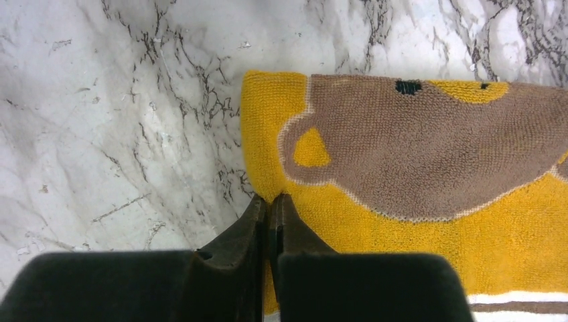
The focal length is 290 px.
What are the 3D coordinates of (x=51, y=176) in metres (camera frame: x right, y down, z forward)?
(-0.116, 0.006, 0.142)

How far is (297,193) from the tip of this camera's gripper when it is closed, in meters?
0.013

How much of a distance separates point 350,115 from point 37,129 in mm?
153

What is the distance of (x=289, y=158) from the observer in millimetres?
143

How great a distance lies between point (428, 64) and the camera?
158 mm

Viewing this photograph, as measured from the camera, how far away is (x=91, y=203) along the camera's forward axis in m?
0.145

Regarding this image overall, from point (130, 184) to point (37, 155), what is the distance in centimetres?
4.6

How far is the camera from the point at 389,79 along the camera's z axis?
144 millimetres

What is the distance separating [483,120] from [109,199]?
0.634 ft

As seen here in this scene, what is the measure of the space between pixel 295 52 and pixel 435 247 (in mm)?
127

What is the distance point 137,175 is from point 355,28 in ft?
0.445

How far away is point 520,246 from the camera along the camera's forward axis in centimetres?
15.7

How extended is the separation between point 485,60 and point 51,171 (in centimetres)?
23.7

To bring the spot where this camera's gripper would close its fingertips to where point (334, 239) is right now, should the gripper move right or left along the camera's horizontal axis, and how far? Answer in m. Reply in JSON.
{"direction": "right", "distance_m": 0.032}

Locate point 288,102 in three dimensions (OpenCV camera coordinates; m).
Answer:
(0.001, -0.029, 0.140)

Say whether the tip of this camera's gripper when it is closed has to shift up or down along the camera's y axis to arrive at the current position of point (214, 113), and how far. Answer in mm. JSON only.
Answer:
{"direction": "up", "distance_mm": 43}

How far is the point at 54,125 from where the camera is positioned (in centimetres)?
14.0

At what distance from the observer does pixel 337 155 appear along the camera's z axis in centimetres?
14.6

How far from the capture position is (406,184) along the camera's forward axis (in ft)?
0.487

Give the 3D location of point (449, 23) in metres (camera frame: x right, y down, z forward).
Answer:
(0.089, -0.076, 0.157)

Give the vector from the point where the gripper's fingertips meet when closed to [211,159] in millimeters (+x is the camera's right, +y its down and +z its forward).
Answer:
(-31, -20, 1)

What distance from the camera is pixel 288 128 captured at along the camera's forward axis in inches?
5.55
